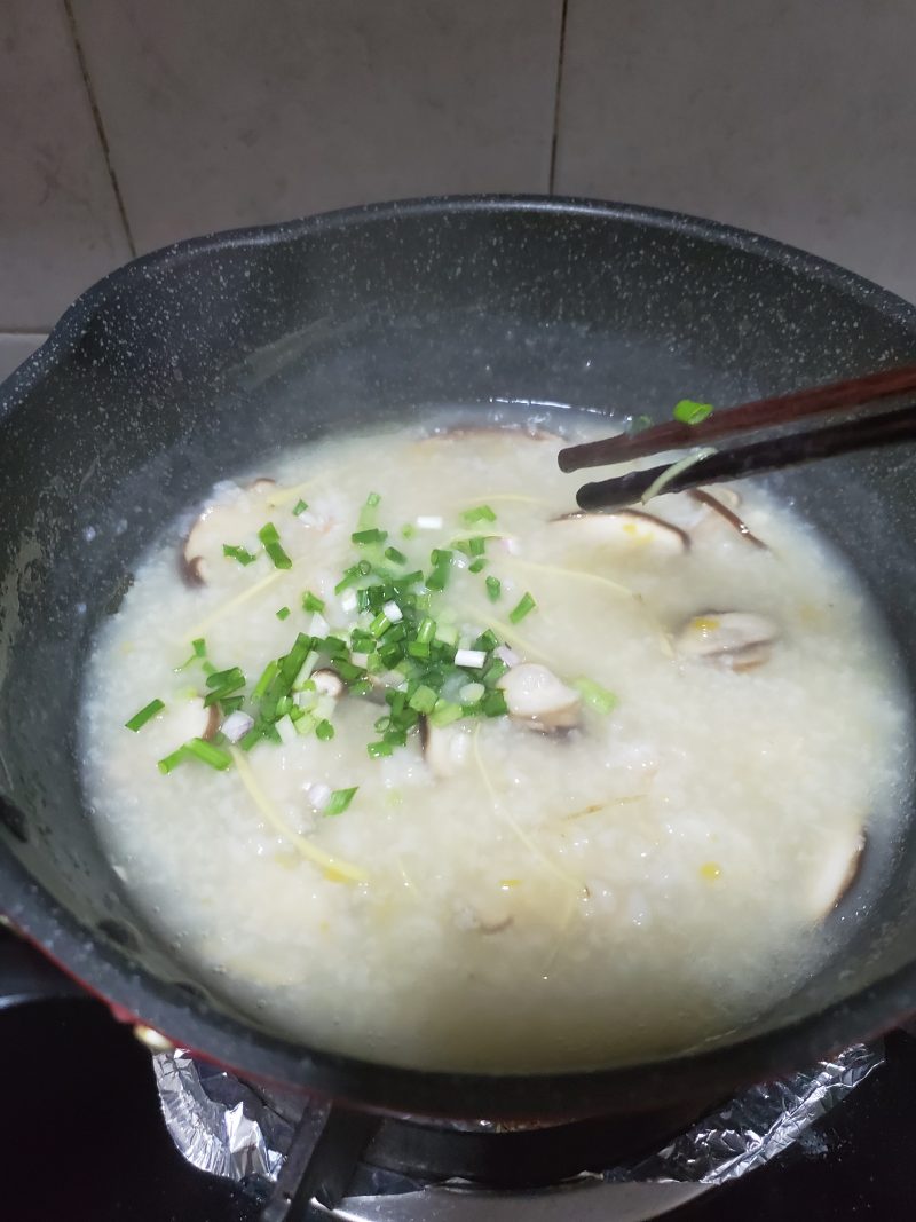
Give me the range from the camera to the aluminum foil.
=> roughly 0.369 meters
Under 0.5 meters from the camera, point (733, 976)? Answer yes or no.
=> yes
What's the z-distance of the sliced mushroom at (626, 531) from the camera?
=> roughly 0.467 meters
